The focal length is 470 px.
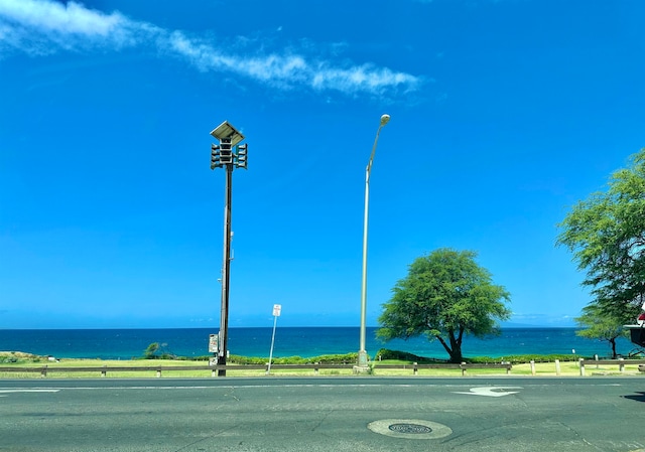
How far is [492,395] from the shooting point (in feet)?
39.6

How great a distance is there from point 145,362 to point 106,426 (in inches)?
1361

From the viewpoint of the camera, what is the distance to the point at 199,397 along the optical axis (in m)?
11.6

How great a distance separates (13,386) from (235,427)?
34.6ft

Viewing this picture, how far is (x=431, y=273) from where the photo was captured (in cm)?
4519

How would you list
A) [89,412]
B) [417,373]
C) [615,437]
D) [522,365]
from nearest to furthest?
[615,437] → [89,412] → [417,373] → [522,365]

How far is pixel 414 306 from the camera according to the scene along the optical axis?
4481 centimetres

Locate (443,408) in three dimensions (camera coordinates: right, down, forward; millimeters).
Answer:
(2573, 3865, 10023)

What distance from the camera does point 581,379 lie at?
56.3ft

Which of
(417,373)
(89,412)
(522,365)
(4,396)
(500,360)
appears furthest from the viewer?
(500,360)

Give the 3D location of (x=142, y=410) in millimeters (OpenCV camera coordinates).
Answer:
(-3693, 3786, 9711)

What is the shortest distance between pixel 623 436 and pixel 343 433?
460 cm

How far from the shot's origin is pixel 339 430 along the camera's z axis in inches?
313

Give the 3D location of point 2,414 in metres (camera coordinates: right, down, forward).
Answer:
(-6.28, 3.70, 9.28)

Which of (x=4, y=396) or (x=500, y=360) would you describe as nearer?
(x=4, y=396)

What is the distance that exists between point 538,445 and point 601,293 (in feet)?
93.0

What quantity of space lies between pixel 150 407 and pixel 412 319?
123ft

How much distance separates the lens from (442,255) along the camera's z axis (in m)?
47.2

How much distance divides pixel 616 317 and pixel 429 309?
15.6m

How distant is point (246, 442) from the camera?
715 cm

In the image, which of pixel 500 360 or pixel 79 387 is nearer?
pixel 79 387

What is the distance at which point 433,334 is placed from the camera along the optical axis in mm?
43375

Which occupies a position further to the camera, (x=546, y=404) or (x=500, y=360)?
(x=500, y=360)
